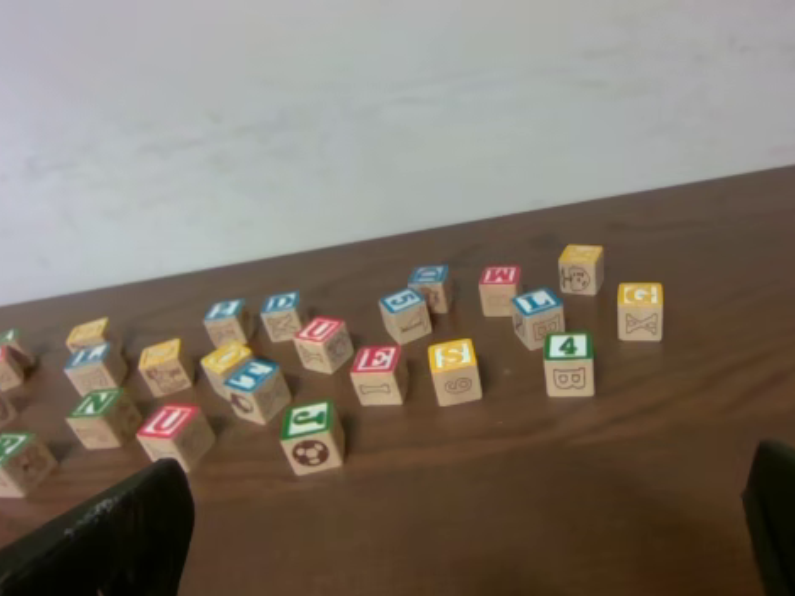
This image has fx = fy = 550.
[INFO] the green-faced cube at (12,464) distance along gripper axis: 20.1 centimeters.
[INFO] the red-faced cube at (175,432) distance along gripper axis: 20.5 centimeters.
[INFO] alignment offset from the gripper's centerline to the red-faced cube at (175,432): Left: 17.8 centimeters, down: 14.6 centimeters.
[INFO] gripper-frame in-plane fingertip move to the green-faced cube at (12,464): Left: 28.6 centimeters, down: 16.9 centimeters.
